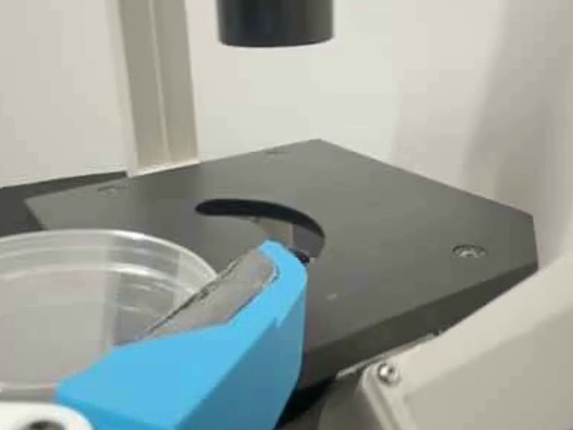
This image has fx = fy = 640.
Looking through the camera, point (11, 183) is about 102.5 cm away.
Point (22, 31) has a depth from the camera of 94.3 cm.
With point (39, 226) set to zero depth, point (164, 140) sits at 10.5 cm.
